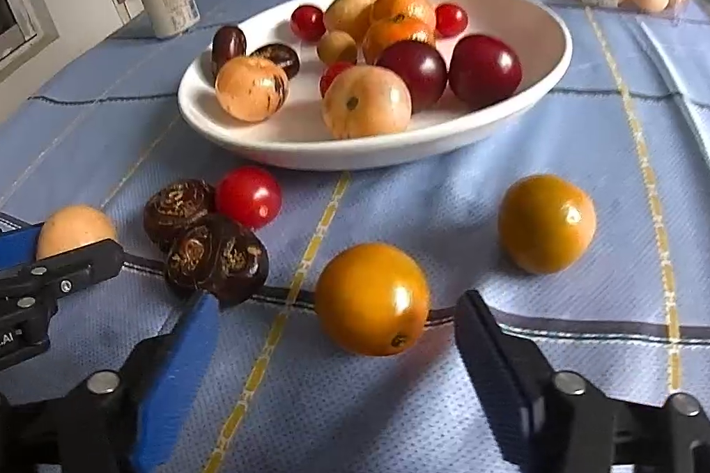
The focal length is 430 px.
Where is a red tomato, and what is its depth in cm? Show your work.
Position in the image: (249, 197)
Edges: (219, 180), (279, 210)
Apparent size = √((279 − 219)² + (210 − 180)²) = 67 px
Real size ≈ 3.2 cm
Distance = focal length × real size / apparent size = 430 × 3.2 / 67 = 20.5 cm
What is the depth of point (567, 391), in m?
0.067
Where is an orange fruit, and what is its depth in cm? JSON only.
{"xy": [373, 298], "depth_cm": 12.9}
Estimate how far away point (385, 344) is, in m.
0.128
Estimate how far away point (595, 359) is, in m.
0.121
